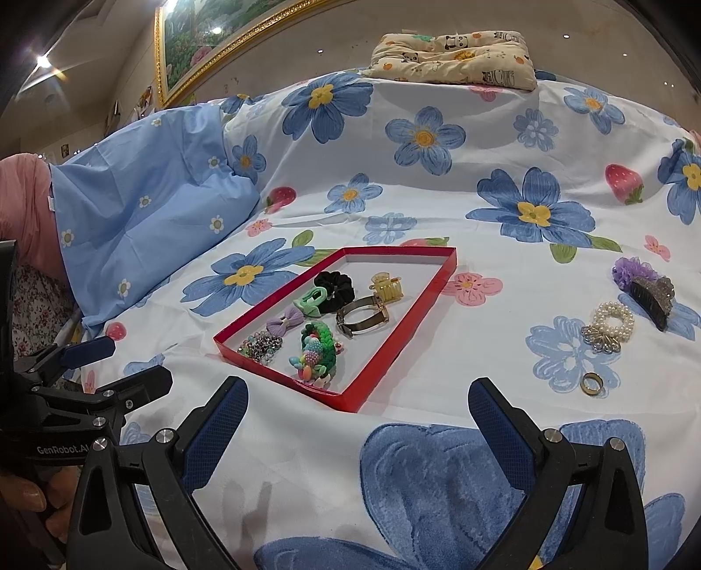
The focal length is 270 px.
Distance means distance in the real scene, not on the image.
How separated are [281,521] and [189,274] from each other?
0.607 meters

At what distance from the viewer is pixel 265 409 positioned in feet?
0.604

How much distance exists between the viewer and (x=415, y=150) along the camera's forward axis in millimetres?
543

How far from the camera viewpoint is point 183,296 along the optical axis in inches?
19.02

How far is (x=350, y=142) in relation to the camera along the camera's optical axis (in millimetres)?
594

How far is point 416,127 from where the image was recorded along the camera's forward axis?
52.4cm

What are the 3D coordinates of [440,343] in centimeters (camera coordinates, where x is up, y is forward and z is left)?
(-4.2, 25.2, -8.2)

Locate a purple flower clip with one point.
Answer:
(635,272)

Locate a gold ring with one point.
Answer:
(592, 385)

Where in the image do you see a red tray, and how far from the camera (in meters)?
(420, 316), 0.282 meters

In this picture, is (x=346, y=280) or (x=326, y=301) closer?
(x=326, y=301)

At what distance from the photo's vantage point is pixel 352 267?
0.463 meters

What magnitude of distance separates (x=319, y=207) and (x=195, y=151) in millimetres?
557

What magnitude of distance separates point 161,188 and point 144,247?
0.289m

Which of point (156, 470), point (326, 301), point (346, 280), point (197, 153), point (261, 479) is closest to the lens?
point (156, 470)

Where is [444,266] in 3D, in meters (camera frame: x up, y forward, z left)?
(0.043, 0.331, -0.113)

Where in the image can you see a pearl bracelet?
(614, 322)

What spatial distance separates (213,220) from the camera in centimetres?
66.4

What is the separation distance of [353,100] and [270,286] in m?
0.501

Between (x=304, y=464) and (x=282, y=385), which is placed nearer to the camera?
(x=304, y=464)

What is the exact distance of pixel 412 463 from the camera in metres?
0.133
